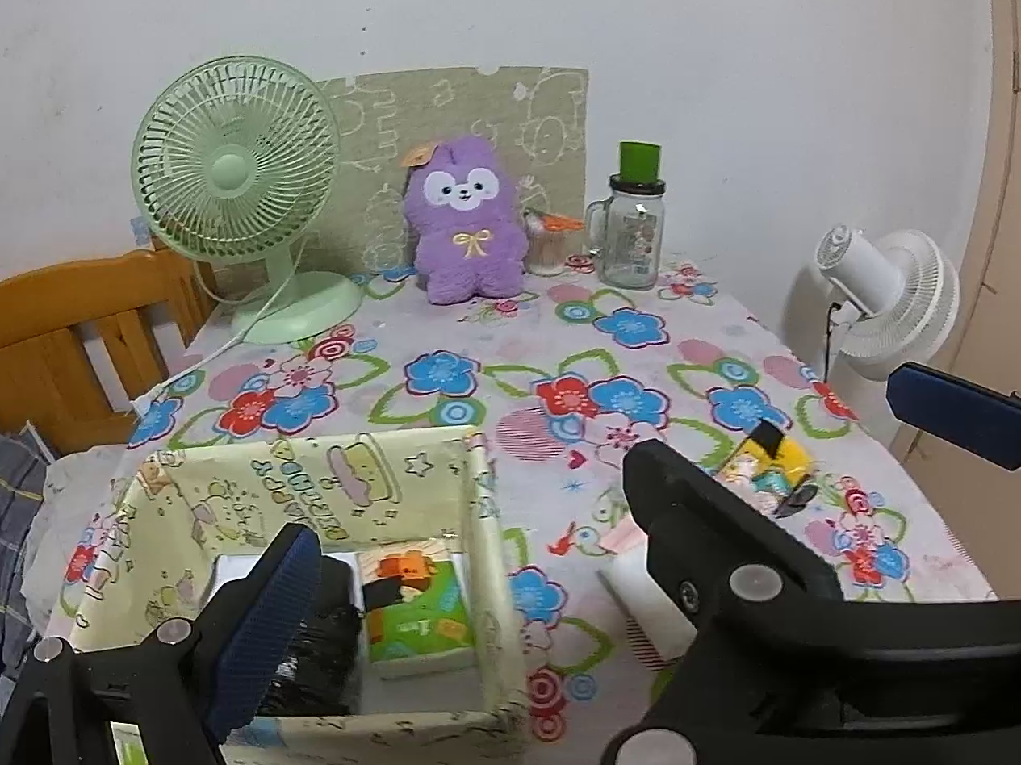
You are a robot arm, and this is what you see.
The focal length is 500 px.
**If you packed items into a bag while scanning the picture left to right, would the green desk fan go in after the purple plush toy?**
No.

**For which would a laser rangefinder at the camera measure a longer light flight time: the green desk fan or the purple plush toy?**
The purple plush toy.

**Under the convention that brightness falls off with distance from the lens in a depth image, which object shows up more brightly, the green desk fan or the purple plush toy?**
The green desk fan.

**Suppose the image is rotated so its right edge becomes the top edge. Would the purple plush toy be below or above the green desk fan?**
Above.

